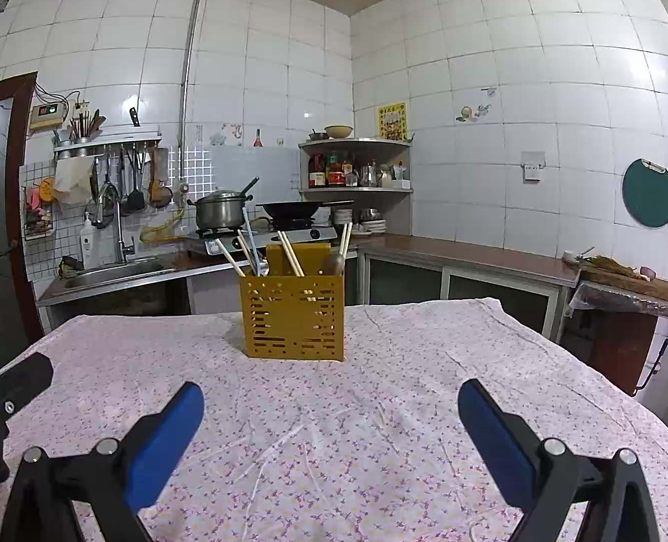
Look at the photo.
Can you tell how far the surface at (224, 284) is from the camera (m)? 1.258 meters or so.
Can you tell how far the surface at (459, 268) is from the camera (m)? 1.247 meters or so.
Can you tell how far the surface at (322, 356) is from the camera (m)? 0.458 meters or so.
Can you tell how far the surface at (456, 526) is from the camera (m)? 0.165 meters or so.
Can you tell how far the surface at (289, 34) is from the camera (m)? 1.773 meters or so.
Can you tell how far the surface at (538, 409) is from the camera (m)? 0.292 meters or so.
